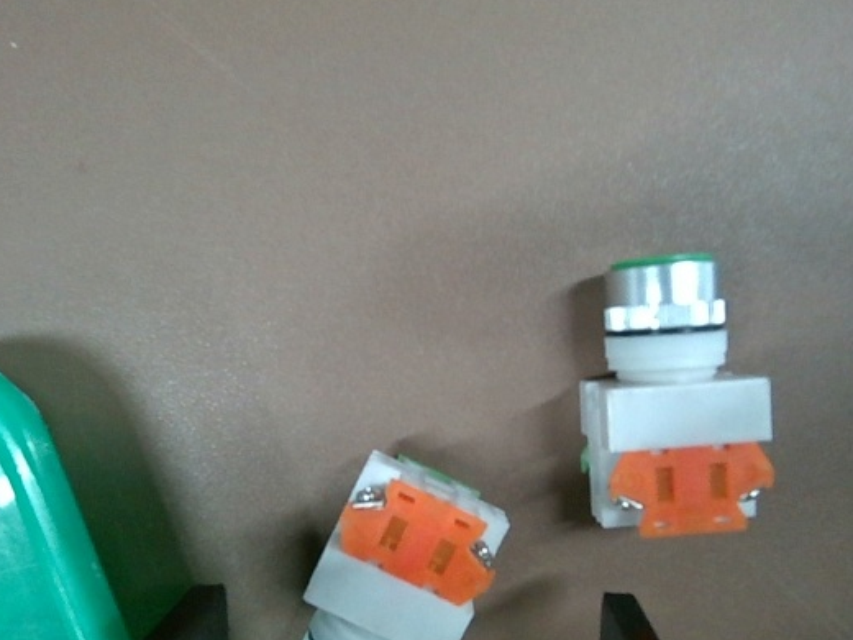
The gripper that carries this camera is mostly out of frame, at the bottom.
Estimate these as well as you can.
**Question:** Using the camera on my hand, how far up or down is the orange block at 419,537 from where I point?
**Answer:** Roughly 3 centimeters up.

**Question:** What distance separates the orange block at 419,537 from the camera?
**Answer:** It's roughly 14 centimeters from the lens.

